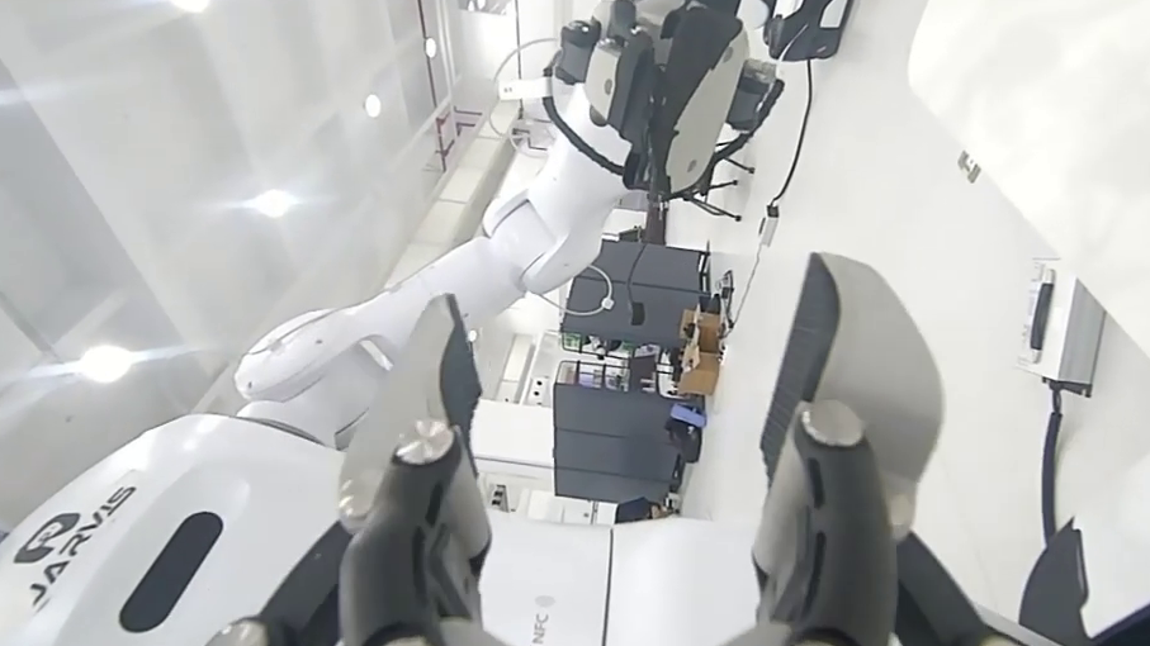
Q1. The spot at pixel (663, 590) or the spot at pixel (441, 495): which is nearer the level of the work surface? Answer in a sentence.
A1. The one that's lower is the spot at pixel (663, 590).

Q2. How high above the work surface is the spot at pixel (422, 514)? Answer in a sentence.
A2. Measured up from the work surface, the spot at pixel (422, 514) is at 29.8 cm.

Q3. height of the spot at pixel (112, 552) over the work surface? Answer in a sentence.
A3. Relative to the work surface, the height of the spot at pixel (112, 552) is 54.1 cm.

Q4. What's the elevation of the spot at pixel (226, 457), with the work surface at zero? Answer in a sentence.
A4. The spot at pixel (226, 457) is 52.4 cm above the work surface.

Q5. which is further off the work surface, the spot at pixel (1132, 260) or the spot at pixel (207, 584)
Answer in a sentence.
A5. Of the spot at pixel (1132, 260) and the spot at pixel (207, 584), the spot at pixel (207, 584) is higher.

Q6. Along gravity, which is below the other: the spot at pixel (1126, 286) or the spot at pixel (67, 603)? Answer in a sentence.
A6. The one that's lower is the spot at pixel (1126, 286).

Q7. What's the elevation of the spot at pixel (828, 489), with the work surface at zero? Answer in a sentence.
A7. Relative to the work surface, the height of the spot at pixel (828, 489) is 24.3 cm.

